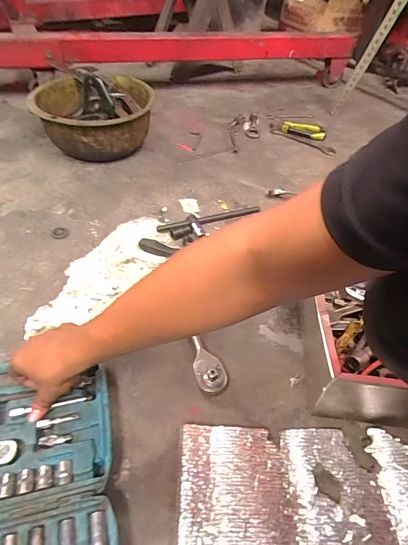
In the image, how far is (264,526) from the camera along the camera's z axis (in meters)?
0.41

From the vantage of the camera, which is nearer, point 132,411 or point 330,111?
point 132,411

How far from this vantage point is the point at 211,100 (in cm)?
124.3

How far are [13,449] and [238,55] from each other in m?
1.29

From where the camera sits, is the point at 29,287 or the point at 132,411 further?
the point at 29,287

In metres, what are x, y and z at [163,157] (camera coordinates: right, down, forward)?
(-0.110, -0.314, 0.972)

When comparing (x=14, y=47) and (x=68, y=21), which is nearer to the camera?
(x=14, y=47)

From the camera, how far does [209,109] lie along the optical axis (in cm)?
119.1

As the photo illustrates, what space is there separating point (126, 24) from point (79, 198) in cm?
120.7

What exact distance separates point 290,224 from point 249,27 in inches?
69.33

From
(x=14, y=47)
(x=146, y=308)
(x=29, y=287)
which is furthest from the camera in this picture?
(x=14, y=47)

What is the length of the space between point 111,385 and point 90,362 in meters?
0.16

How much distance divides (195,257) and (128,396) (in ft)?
1.03

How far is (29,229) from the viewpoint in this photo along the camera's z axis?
0.75m

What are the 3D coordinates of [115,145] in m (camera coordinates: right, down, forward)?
(-0.219, -0.313, 0.875)

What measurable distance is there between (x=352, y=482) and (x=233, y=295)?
32.1 cm

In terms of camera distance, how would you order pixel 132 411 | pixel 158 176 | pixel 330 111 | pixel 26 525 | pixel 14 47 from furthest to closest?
1. pixel 330 111
2. pixel 14 47
3. pixel 158 176
4. pixel 132 411
5. pixel 26 525

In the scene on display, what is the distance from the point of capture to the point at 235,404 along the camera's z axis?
513 mm

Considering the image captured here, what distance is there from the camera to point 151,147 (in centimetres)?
101.7

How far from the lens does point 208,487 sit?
0.43 meters

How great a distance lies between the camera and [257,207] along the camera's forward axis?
0.83m

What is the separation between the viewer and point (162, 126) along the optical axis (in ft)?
3.58

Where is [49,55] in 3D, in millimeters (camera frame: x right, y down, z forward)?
(-456, -640, 1049)
